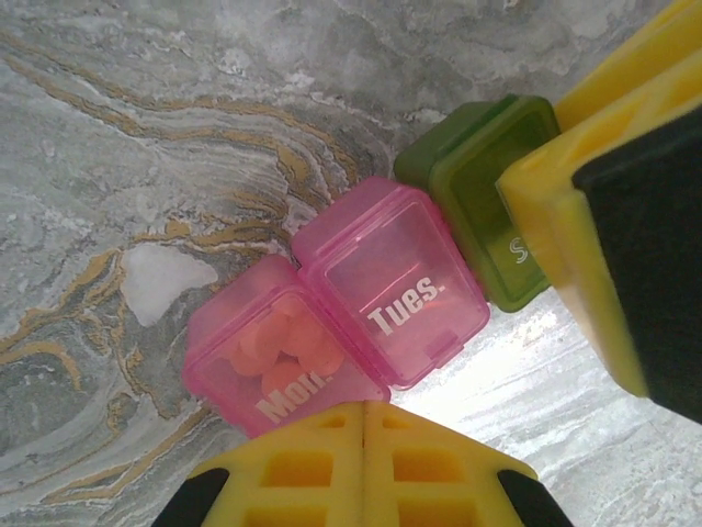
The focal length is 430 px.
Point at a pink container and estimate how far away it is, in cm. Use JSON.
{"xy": [384, 302], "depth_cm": 8.5}
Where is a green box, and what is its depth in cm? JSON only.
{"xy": [456, 161], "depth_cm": 8.2}
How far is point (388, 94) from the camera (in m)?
0.106
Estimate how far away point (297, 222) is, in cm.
10.6
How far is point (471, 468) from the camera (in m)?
0.063
